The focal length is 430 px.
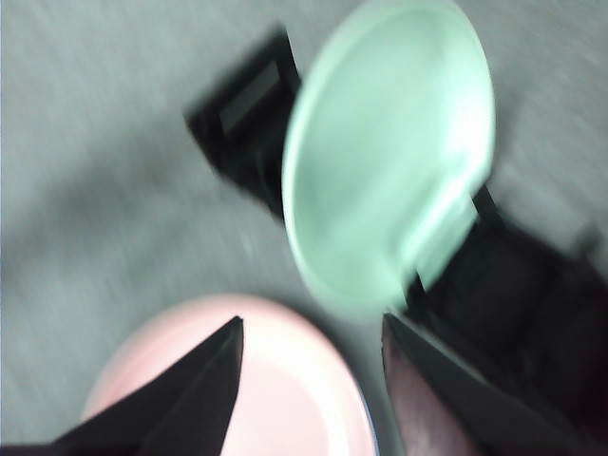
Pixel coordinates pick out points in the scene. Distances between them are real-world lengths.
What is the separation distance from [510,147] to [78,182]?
0.41 m

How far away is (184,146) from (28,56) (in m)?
0.25

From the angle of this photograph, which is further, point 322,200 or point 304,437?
point 304,437

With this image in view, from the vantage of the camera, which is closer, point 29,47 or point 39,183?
point 39,183

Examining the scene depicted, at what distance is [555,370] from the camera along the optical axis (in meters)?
0.30

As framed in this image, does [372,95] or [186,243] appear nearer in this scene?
[372,95]

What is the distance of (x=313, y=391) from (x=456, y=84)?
0.807 feet

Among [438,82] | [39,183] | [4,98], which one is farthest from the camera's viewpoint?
[4,98]

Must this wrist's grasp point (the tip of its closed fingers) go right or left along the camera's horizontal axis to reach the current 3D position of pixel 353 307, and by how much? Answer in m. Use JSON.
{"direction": "right", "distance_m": 0.028}

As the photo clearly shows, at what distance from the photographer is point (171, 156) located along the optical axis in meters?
0.43

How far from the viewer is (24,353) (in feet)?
1.20

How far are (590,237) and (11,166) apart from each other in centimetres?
54.9

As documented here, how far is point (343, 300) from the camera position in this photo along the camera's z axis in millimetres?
282

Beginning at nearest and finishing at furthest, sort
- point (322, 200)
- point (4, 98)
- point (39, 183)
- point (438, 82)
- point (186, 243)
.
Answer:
point (322, 200), point (438, 82), point (186, 243), point (39, 183), point (4, 98)

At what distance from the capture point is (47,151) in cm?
44.8

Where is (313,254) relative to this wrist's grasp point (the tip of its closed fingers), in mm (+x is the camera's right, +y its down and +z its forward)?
(0, -13, 139)

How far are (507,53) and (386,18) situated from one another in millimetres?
258

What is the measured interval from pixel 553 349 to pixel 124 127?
43.6 cm

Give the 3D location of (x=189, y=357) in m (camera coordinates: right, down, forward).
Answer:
(-0.027, 0.029, 0.095)

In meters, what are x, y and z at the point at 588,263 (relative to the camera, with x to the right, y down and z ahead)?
(0.203, 0.027, 0.315)

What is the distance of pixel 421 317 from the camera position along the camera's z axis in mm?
321

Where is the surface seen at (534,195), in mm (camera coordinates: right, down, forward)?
(191, -27, 369)

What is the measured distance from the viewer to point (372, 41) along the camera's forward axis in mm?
242

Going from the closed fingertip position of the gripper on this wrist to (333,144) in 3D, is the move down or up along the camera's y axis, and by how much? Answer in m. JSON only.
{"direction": "up", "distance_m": 0.080}

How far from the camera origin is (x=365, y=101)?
0.27 meters

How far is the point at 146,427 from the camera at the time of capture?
70 mm

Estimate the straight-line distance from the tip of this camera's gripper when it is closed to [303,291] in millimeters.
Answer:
239
